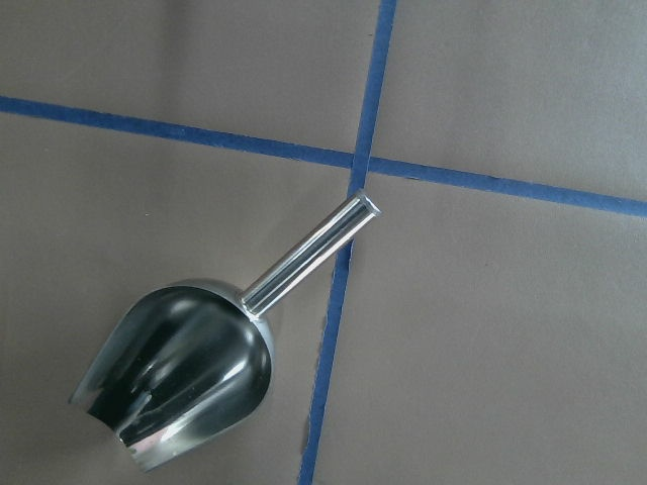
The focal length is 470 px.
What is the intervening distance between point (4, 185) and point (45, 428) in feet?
0.56

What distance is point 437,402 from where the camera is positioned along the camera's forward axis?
1.070 ft

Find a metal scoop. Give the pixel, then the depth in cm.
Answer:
[181, 374], 29.5 cm

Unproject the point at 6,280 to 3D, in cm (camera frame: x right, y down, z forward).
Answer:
(-21.4, 2.6, 31.3)

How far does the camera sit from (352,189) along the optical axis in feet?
1.01

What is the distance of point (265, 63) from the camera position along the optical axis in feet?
0.98

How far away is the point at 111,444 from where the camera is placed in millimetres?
327

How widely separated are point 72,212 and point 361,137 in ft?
0.64

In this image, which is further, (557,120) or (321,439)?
(321,439)

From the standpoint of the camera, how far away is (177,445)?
0.30 meters

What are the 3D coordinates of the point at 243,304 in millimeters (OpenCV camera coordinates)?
(-47, 37, 270)

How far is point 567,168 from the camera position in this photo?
307mm

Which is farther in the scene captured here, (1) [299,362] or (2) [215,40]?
(1) [299,362]

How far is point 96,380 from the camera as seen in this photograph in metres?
0.29

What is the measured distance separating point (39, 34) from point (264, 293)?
0.716 feet

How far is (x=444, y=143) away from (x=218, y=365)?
0.20 meters

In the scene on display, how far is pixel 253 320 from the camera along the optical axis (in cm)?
26.9
